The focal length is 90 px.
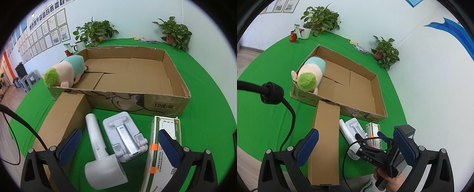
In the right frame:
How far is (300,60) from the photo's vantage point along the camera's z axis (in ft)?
1.346

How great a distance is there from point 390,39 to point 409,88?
0.807 metres

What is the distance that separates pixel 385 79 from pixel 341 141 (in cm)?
82.4

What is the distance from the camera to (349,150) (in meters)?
0.285

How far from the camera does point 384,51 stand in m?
1.002

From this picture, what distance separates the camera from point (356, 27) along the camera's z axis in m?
0.918

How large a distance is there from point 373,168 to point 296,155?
0.379 meters

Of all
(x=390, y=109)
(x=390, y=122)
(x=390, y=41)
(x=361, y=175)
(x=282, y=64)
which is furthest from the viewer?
(x=390, y=41)

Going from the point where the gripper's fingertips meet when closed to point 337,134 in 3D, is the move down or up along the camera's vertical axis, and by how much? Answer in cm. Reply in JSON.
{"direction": "down", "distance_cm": 6.4}

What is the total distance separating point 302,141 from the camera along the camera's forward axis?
0.249 ft

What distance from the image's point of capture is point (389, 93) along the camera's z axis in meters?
0.797

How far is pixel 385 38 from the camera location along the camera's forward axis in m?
1.029

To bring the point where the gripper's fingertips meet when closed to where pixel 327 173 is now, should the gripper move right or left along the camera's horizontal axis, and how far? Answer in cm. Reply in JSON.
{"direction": "left", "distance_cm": 7.6}

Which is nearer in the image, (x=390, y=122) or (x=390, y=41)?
(x=390, y=122)

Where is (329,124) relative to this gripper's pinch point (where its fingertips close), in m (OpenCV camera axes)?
(-0.081, 0.034, 0.140)

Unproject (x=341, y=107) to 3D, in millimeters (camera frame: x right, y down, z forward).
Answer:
(-51, 17, 341)

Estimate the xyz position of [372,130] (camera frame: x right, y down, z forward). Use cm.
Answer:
(7.6, 12.6, 38.8)

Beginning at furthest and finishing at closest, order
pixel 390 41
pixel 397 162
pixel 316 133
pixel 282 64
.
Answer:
pixel 390 41
pixel 282 64
pixel 397 162
pixel 316 133

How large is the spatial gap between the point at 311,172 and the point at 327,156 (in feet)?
0.220

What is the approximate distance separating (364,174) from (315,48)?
665 mm

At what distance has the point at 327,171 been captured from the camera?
18.4cm

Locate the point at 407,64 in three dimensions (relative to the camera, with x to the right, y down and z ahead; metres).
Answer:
(0.613, -0.449, 0.882)

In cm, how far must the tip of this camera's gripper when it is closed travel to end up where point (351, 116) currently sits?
27.7

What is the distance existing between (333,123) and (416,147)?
25.2 cm

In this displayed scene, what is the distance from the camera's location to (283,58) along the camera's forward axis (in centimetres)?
34.4

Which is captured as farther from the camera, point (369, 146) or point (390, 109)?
point (390, 109)

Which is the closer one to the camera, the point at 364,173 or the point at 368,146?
the point at 368,146
